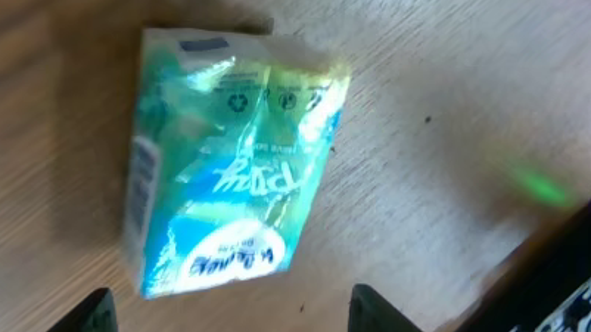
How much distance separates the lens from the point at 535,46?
22.9cm

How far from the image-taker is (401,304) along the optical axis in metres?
0.280

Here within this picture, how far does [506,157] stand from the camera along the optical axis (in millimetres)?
264

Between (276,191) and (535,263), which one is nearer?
(276,191)

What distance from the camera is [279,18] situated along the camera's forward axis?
143 mm

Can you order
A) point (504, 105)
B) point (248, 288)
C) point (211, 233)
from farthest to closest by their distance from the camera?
1. point (504, 105)
2. point (248, 288)
3. point (211, 233)

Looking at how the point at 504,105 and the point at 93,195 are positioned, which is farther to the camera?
the point at 504,105

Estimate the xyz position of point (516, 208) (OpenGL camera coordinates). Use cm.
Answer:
(12.9, -2.5, -30.1)

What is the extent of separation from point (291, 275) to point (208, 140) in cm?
11.0

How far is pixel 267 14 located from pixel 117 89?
49mm

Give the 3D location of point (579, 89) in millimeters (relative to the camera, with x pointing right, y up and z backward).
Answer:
(150, 41, -273)

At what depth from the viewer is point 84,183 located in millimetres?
133

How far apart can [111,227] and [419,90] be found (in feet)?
0.421

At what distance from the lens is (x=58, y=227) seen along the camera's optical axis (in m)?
0.134

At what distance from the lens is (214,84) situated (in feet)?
0.361

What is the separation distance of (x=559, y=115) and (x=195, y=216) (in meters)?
0.230

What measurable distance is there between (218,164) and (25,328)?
0.292 feet

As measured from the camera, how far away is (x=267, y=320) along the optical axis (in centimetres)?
21.6

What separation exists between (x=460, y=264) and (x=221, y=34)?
0.224m

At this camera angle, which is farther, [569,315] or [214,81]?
[569,315]

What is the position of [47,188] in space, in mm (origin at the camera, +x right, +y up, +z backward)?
(-69, -6, -127)

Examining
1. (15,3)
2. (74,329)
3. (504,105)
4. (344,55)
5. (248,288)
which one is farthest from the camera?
(504,105)

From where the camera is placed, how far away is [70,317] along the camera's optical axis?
0.250 ft
